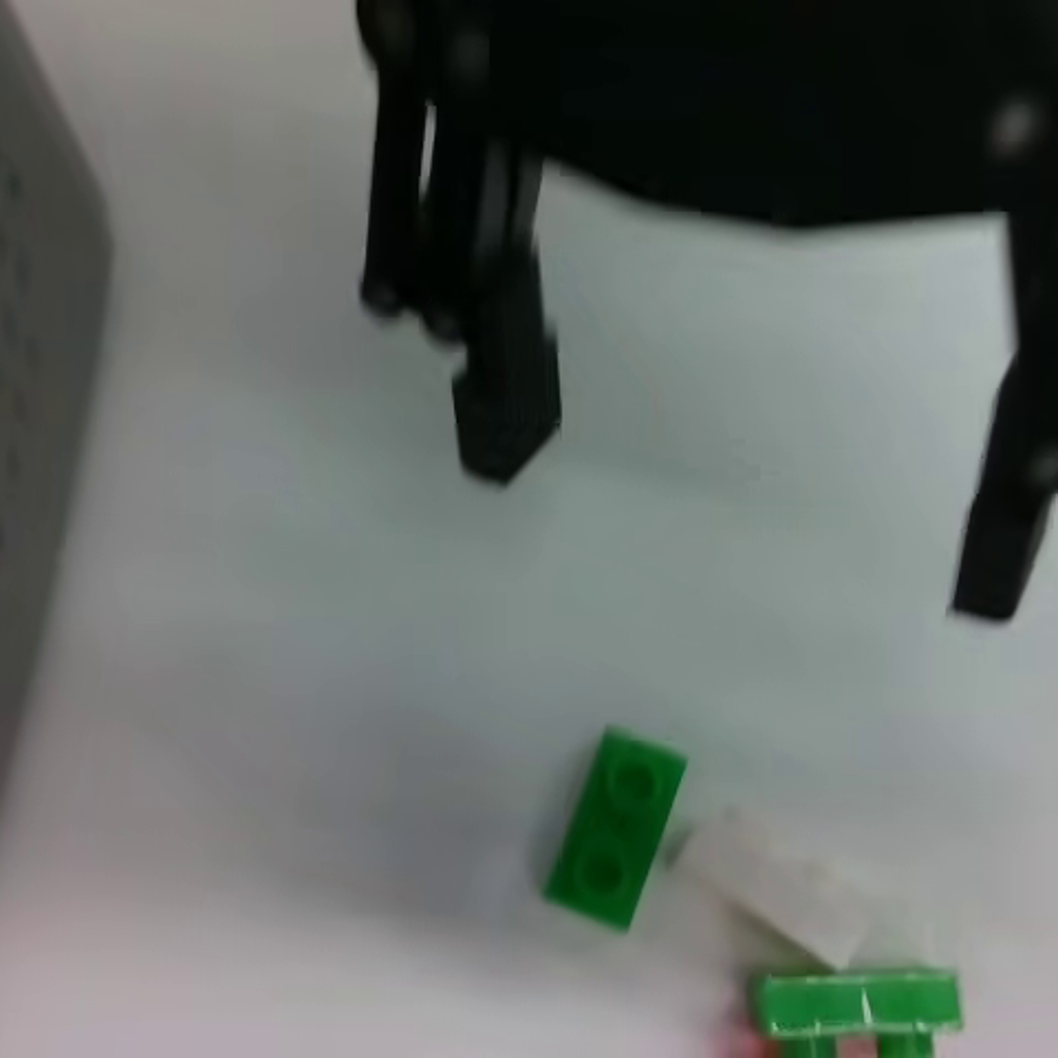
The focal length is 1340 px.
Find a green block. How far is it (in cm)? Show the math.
Position in the image: (631, 787)
Endpoints: (584, 914), (649, 743)
Span in the image = √((649 - 584)² + (914 - 743)²) = 183 px
Physical span ≈ 3.0 cm
Depth = focal length × physical span / span in the image = 1340 × 3.0 / 183 = 22.0 cm
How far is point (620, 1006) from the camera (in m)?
0.23
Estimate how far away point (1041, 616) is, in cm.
24.7
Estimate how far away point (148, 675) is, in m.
0.24
